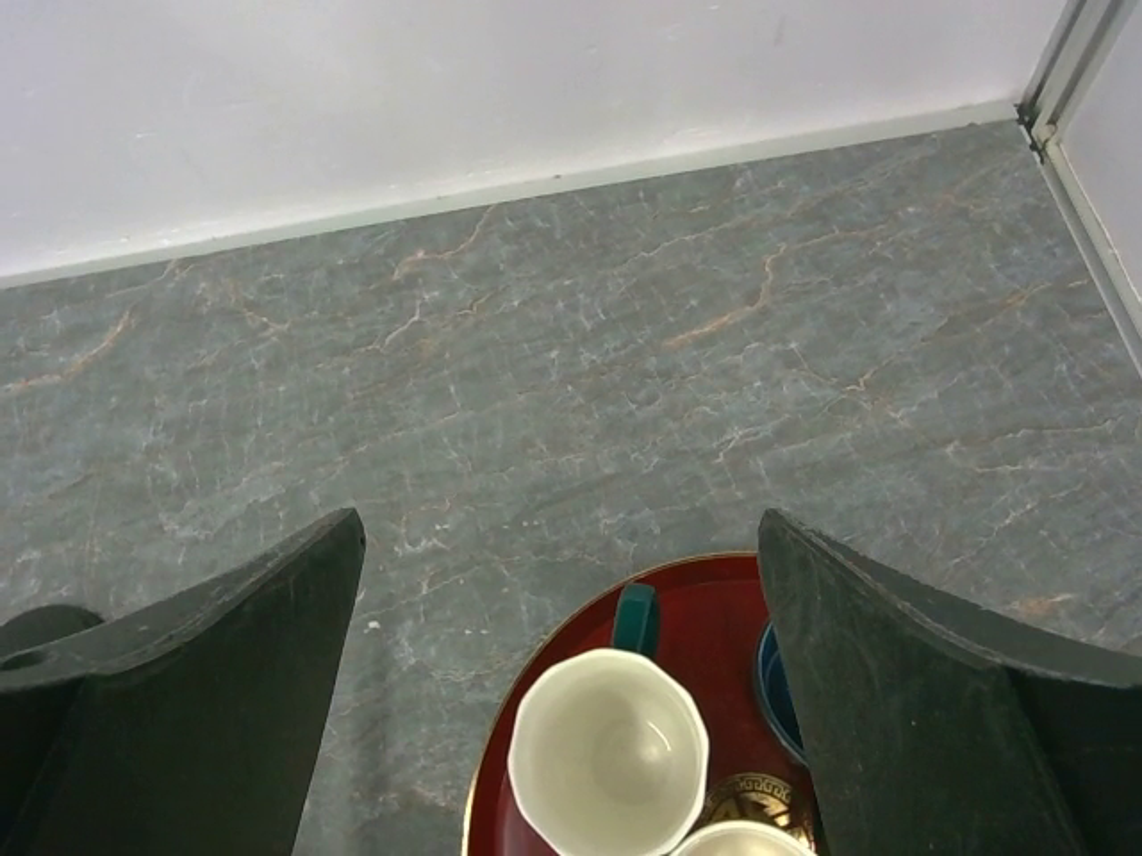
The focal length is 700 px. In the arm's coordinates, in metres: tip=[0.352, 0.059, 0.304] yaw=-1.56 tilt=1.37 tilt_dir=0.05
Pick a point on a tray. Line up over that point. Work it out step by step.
Tray: pixel (714, 625)
Spot straight below the gripper: (639, 667)
Offset right in the picture ≈ 0.035 m
Offset up in the picture ≈ 0.041 m
Picture right, in the arm's axes = (cos(yaw), sin(yaw)) = (cos(-1.56), sin(-1.56)) = (0.011, -1.000)
Picture up, in the arm's axes = (-sin(yaw), cos(yaw)) = (1.000, 0.011)
Move = offset right × picture right + offset up × picture up = 0.035 × (0.011, -1.000) + 0.041 × (1.000, 0.011) = (0.041, -0.035) m
New position = tip + move = (0.352, 0.059) + (0.041, -0.035) = (0.393, 0.024) m
Distance to move = √(0.041² + (-0.035)²) = 0.054 m
Lined up to begin with (within 0.02 m)? 0.054 ≥ 0.02, so no
